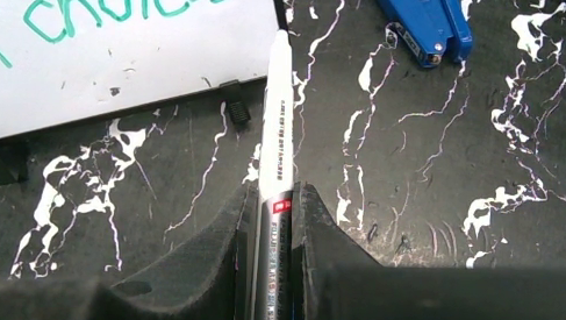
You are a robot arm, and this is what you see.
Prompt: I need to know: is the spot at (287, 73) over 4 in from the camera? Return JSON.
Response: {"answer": true}

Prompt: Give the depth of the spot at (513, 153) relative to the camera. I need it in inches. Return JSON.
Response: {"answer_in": 13.6}

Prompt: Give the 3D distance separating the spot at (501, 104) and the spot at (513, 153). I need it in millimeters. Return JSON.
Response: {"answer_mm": 37}

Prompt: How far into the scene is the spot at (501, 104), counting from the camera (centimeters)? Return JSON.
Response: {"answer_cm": 35.5}

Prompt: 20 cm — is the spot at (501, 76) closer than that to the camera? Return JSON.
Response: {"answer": false}

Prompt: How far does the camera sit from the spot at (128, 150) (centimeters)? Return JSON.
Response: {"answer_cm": 35.4}

